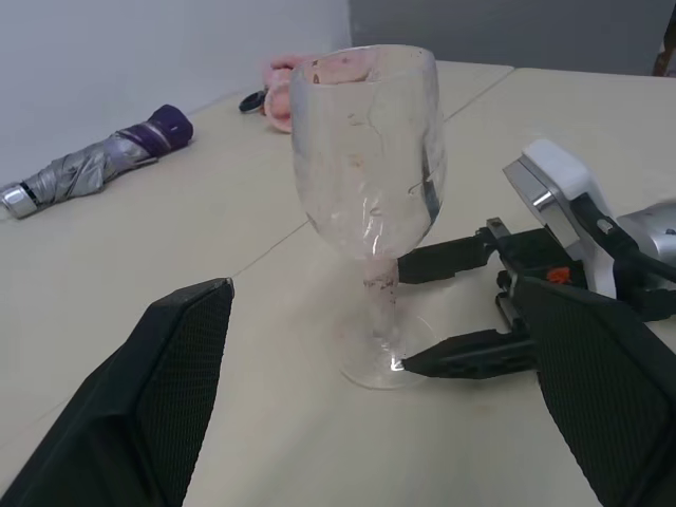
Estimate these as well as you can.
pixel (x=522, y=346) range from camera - 21.2 centimetres
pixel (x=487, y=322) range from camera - 27.4 centimetres
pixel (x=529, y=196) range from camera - 18.8 centimetres
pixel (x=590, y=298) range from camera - 7.9 centimetres
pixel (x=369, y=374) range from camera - 25.4 centimetres
